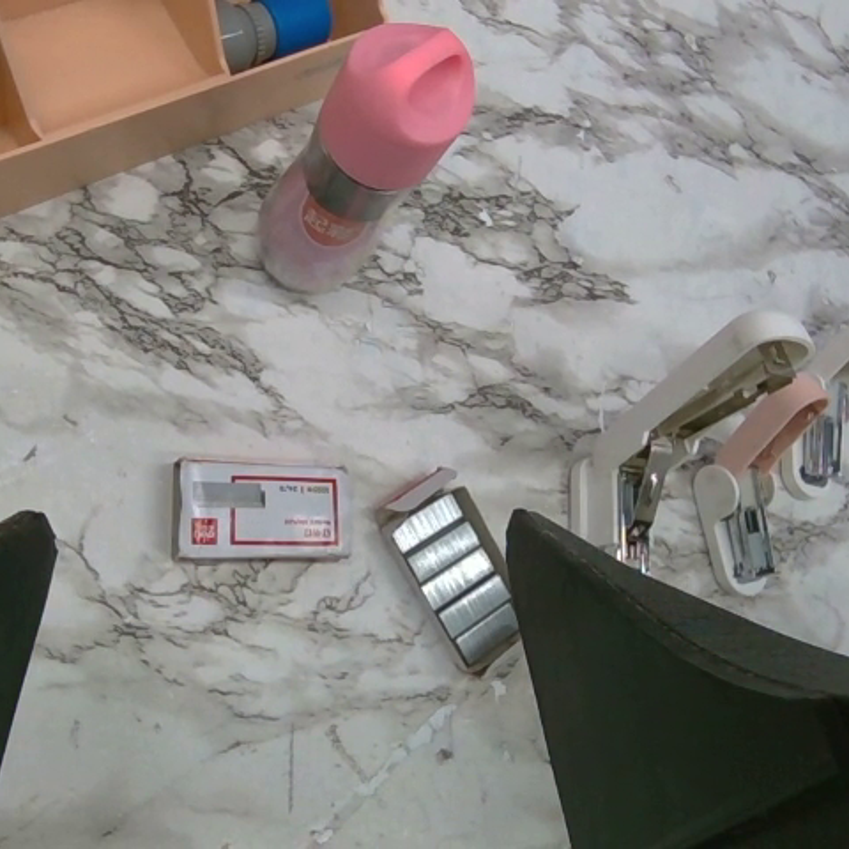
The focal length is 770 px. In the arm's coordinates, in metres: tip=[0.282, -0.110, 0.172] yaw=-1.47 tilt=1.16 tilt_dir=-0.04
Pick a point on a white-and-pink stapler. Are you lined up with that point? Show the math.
White-and-pink stapler: at (692, 444)
Going straight down, the gripper lands at: (162, 584)
Offset right in the image ≈ 0.213 m
Offset up in the image ≈ 0.059 m
Image right, in the arm's axes = (cos(yaw), sin(yaw)) = (cos(-1.47), sin(-1.47)) = (0.101, -0.995)
Image up, in the arm's axes = (-sin(yaw), cos(yaw)) = (0.995, 0.101)
Move = offset right × image right + offset up × image up = 0.213 × (0.101, -0.995) + 0.059 × (0.995, 0.101) = (0.080, -0.206) m
New position = tip + move = (0.282, -0.110) + (0.080, -0.206) = (0.362, -0.316) m
Distance to move = √(0.080² + (-0.206)²) = 0.221 m
Lined up (within 0.02 m)? 0.221 ≥ 0.02, so no
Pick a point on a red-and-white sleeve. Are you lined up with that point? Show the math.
Red-and-white sleeve: at (262, 508)
Going straight down, the gripper lands at: (162, 584)
Offset right in the image ≈ 0.035 m
Offset up in the image ≈ 0.030 m
Image right, in the arm's axes = (cos(yaw), sin(yaw)) = (cos(-1.47), sin(-1.47)) = (0.101, -0.995)
Image up, in the arm's axes = (-sin(yaw), cos(yaw)) = (0.995, 0.101)
Move = offset right × image right + offset up × image up = 0.035 × (0.101, -0.995) + 0.030 × (0.995, 0.101) = (0.033, -0.032) m
New position = tip + move = (0.282, -0.110) + (0.033, -0.032) = (0.315, -0.142) m
Distance to move = √(0.033² + (-0.032)²) = 0.046 m
Lined up (within 0.02 m)? 0.046 ≥ 0.02, so no
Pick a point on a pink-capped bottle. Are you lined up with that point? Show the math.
Pink-capped bottle: at (352, 161)
Going straight down, the gripper lands at: (162, 584)
Offset right in the image ≈ 0.040 m
Offset up in the image ≈ 0.127 m
Image right, in the arm's axes = (cos(yaw), sin(yaw)) = (cos(-1.47), sin(-1.47)) = (0.101, -0.995)
Image up, in the arm's axes = (-sin(yaw), cos(yaw)) = (0.995, 0.101)
Move = offset right × image right + offset up × image up = 0.040 × (0.101, -0.995) + 0.127 × (0.995, 0.101) = (0.130, -0.027) m
New position = tip + move = (0.282, -0.110) + (0.130, -0.027) = (0.412, -0.137) m
Distance to move = √(0.130² + (-0.027)²) = 0.133 m
Lined up (within 0.02 m)? 0.133 ≥ 0.02, so no
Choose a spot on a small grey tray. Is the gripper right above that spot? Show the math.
Small grey tray: at (453, 573)
Going straight down, the gripper lands at: (162, 584)
Offset right in the image ≈ 0.121 m
Offset up in the image ≈ 0.007 m
Image right, in the arm's axes = (cos(yaw), sin(yaw)) = (cos(-1.47), sin(-1.47)) = (0.101, -0.995)
Image up, in the arm's axes = (-sin(yaw), cos(yaw)) = (0.995, 0.101)
Move = offset right × image right + offset up × image up = 0.121 × (0.101, -0.995) + 0.007 × (0.995, 0.101) = (0.019, -0.120) m
New position = tip + move = (0.282, -0.110) + (0.019, -0.120) = (0.301, -0.230) m
Distance to move = √(0.019² + (-0.120)²) = 0.121 m
Lined up (within 0.02 m)? 0.121 ≥ 0.02, so no
